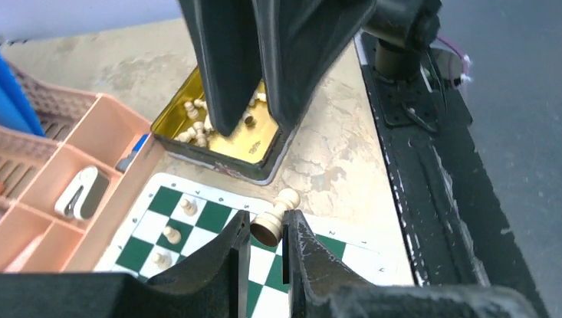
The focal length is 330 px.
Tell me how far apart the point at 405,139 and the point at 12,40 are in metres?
0.85

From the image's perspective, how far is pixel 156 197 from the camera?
44.0 centimetres

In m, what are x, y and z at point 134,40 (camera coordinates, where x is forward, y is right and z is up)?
(0.643, -0.283, 0.230)

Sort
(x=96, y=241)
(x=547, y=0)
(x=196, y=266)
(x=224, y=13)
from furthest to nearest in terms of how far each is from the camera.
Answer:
(x=547, y=0), (x=96, y=241), (x=224, y=13), (x=196, y=266)

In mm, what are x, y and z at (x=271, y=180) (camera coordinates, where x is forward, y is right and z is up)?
(430, -12, -28)

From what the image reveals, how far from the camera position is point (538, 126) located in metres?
0.41

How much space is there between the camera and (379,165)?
42.3 centimetres

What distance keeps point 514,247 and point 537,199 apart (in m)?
0.07

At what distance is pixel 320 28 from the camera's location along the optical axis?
0.490 feet

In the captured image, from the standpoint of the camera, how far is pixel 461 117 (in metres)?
0.43

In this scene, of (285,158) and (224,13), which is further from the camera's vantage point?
(285,158)

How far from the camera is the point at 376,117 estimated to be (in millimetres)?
459

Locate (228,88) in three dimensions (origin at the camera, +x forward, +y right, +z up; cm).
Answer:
(15.3, -2.4, 3.2)

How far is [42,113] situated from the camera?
53.9 centimetres

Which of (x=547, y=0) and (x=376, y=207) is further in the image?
(x=547, y=0)

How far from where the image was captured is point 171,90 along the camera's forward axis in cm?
55.2

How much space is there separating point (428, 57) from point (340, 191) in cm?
25.9

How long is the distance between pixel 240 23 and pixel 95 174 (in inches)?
13.28

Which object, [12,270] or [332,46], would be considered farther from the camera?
[12,270]

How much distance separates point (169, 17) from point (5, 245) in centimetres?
52.7

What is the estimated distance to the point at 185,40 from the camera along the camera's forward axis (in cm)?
61.9

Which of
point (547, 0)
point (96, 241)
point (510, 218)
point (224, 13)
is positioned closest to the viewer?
point (224, 13)

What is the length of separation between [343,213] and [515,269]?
18.5cm
